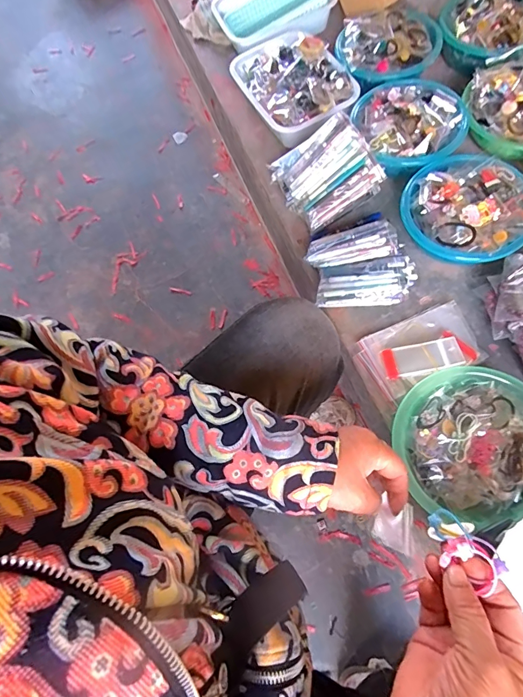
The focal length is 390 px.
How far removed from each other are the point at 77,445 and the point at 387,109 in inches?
32.30

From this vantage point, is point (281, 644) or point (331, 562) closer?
point (281, 644)

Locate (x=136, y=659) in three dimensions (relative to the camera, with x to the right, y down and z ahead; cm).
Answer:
(-4.1, 10.1, 12.6)

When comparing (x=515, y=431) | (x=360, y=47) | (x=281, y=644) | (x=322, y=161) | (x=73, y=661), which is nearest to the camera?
(x=73, y=661)

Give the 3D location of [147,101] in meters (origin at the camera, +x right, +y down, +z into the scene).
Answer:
(-0.370, -0.801, 1.268)

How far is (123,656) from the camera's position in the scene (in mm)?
122

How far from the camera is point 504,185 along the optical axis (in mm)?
688

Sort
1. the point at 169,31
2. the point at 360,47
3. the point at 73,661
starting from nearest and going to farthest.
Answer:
the point at 73,661 < the point at 360,47 < the point at 169,31

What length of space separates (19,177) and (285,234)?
950 millimetres

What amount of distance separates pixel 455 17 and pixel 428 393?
82.6cm

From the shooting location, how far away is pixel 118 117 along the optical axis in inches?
48.90

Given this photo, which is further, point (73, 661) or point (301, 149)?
point (301, 149)

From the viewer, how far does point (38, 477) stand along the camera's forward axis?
183 millimetres

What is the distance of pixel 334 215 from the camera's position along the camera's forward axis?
757 millimetres

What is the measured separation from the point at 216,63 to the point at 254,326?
88.3cm

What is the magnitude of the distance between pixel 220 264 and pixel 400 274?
0.502 meters

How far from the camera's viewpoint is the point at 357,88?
0.814 metres

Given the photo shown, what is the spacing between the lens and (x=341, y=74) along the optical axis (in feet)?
2.694

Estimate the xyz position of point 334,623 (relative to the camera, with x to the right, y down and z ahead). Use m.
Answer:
(0.137, 0.515, 0.726)

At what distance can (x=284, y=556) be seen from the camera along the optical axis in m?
0.768

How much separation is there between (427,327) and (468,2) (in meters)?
0.721

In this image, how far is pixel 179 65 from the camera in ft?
3.954

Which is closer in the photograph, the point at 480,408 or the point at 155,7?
the point at 480,408
